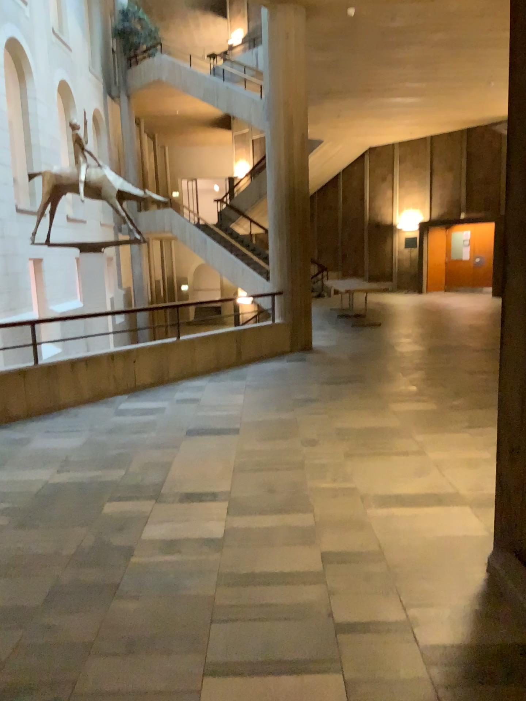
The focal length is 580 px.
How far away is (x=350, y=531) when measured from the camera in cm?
313

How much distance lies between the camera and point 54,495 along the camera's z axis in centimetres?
371

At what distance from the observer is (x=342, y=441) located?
15.1 ft

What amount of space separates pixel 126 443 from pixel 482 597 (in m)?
3.00

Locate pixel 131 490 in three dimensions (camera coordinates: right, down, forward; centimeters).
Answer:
(-85, 91, 376)

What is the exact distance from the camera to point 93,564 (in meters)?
2.88

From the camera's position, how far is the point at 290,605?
98.0 inches

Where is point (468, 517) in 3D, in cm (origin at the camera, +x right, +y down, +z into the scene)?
(114, 94, 324)

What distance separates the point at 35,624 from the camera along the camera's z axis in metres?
2.42

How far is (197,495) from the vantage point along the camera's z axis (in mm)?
3648

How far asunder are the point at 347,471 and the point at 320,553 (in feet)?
3.69

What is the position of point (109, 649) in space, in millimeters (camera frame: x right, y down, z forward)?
(-598, 1164, 2258)

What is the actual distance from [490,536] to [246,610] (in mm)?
1326

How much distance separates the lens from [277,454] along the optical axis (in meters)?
4.34

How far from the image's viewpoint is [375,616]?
2.41 meters

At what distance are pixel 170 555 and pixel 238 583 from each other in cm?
45
